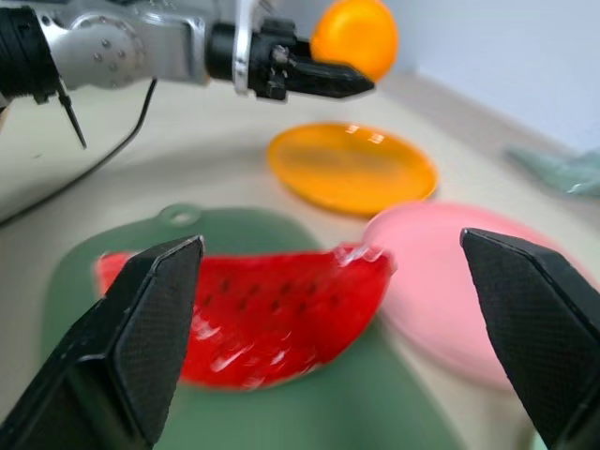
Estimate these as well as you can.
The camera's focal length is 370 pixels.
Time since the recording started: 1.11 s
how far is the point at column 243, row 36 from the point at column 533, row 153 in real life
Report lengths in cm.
46.7
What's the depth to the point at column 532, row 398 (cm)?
7.2
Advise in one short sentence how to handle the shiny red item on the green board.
Grip it gently around its middle and lift it slowly so it doesn't slip.
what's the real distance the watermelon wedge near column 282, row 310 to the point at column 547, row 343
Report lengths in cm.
15.5
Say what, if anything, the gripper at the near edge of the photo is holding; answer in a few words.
Nothing visible
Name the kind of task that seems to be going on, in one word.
Sorting
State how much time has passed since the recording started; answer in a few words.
1.11 seconds
